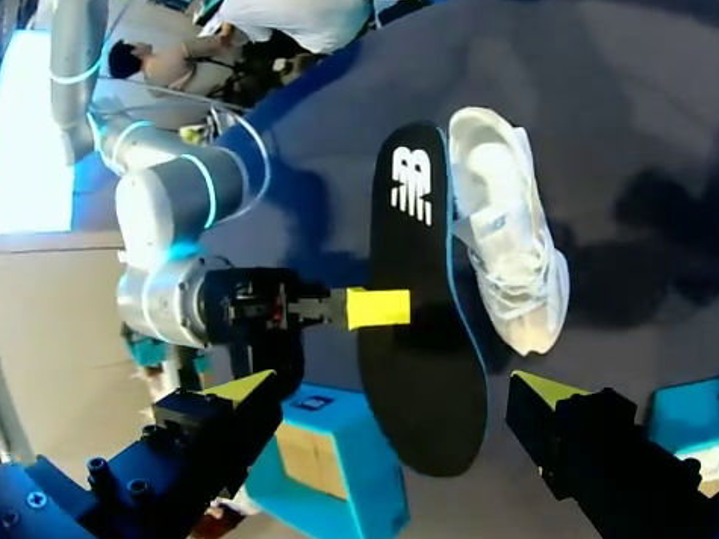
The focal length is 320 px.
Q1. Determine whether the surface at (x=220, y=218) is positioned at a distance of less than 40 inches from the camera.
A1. Yes.

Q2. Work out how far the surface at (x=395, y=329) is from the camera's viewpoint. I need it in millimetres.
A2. 209 millimetres.

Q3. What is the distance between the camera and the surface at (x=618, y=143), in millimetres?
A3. Somewhere near 269 millimetres.

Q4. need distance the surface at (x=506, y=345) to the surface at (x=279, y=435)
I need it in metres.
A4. Looks like 0.593 metres.

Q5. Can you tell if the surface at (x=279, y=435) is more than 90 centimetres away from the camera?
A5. No.

